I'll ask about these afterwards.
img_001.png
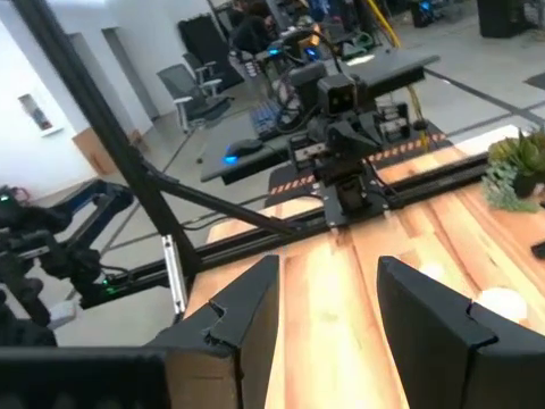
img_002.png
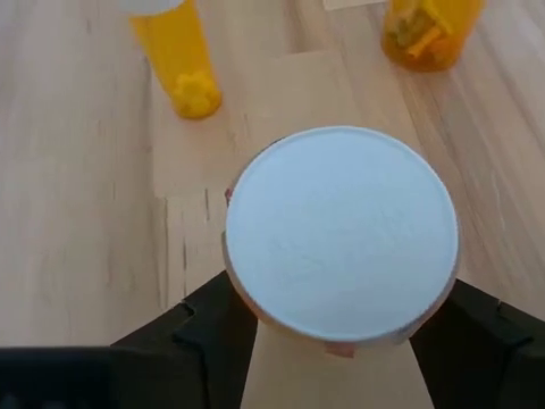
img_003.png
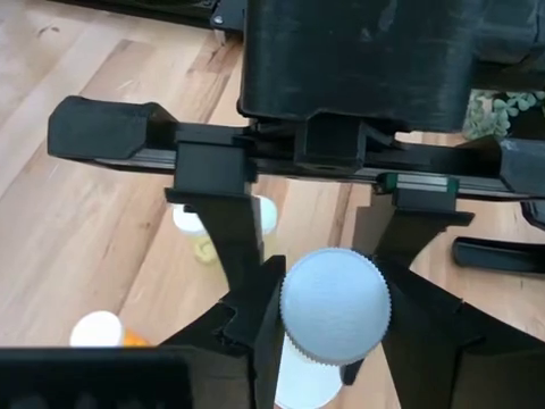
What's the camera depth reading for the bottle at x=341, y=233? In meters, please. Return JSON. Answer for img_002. {"estimate_m": 0.068}
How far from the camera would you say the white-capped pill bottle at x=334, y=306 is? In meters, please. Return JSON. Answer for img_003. {"estimate_m": 0.081}
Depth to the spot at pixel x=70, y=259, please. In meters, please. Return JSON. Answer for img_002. {"estimate_m": 0.145}
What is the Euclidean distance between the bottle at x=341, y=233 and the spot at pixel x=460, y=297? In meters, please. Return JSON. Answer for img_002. {"estimate_m": 0.031}
